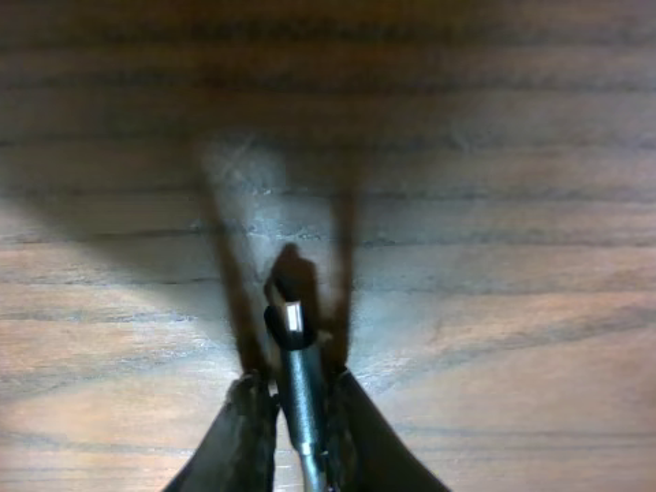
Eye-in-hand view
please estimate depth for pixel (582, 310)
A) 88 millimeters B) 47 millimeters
A) 88 millimeters
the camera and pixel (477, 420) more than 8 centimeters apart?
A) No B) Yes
B) Yes
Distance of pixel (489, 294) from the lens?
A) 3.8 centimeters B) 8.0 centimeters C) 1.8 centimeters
B) 8.0 centimeters
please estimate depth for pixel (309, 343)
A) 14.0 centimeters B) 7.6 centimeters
B) 7.6 centimeters
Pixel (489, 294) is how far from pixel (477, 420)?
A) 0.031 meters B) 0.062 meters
B) 0.062 meters
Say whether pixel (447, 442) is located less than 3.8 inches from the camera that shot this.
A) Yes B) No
B) No
